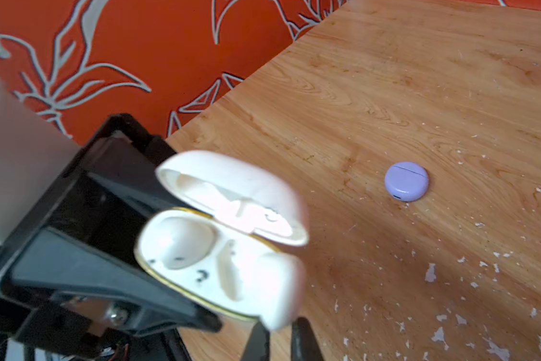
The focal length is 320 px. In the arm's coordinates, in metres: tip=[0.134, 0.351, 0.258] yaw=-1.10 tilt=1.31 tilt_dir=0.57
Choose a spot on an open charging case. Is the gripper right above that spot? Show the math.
Open charging case: pixel (280, 281)
Going straight down, the gripper lands at: (277, 335)
Error right in the picture ≈ 0.005 m
Error up in the picture ≈ 0.010 m
Picture right, in the arm's axes = (cos(yaw), sin(yaw)) = (cos(-1.10), sin(-1.10)) = (0.454, -0.891)
Picture up, in the arm's axes = (-sin(yaw), cos(yaw)) = (0.891, 0.454)
Move = error right · picture right + error up · picture up = 0.005 · (0.454, -0.891) + 0.010 · (0.891, 0.454) = (0.011, 0.000) m
Target = tip + move = (0.134, 0.351) + (0.011, 0.000) = (0.145, 0.351) m
Length of the move = √(0.011² + 0.000²) = 0.011 m
Lined up (within 0.02 m)? 0.011 < 0.02, so yes
